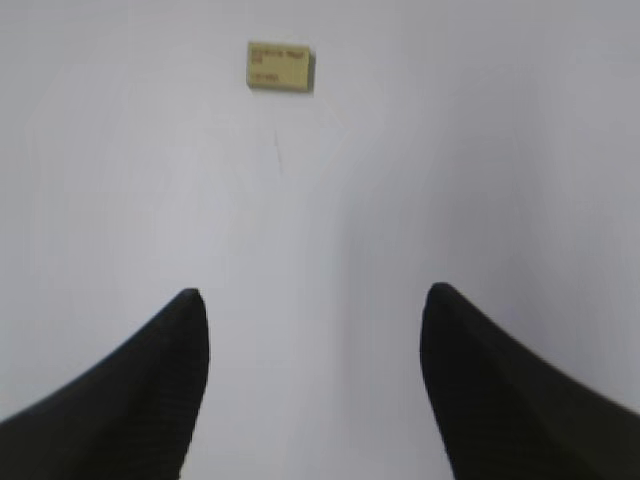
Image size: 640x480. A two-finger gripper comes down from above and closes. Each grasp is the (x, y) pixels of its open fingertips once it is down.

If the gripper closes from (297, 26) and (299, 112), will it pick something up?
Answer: Yes

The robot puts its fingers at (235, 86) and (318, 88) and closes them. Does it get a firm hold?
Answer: Yes

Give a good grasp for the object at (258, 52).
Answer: [[276, 111], [282, 25]]

